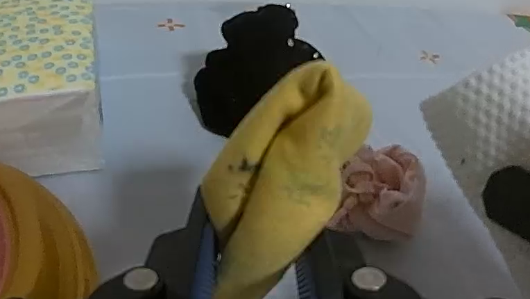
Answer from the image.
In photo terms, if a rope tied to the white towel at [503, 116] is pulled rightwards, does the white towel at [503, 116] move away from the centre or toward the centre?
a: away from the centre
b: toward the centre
a: away from the centre

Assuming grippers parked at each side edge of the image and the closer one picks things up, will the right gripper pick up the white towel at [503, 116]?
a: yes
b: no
a: yes

